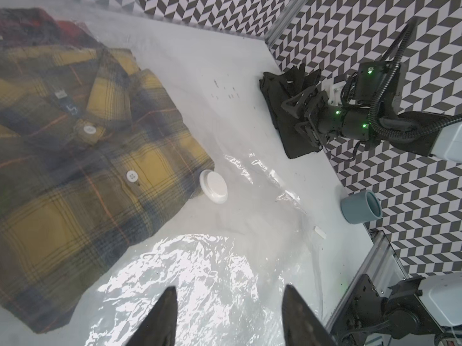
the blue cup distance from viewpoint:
552 mm.
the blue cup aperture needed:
102 mm.
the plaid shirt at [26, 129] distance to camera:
233 mm.
